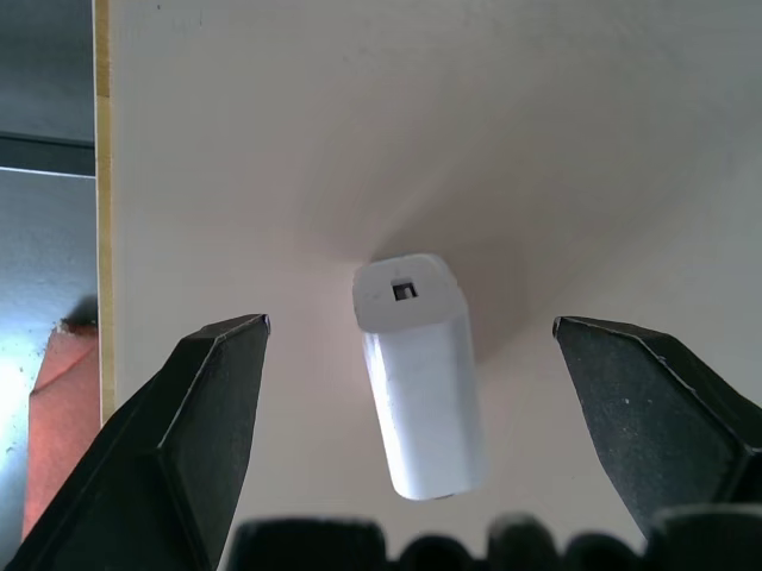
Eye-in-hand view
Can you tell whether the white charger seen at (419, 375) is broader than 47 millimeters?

no

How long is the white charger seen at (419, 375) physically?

around 2.4 inches

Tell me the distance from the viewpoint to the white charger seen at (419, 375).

Its depth is about 4.0 inches.

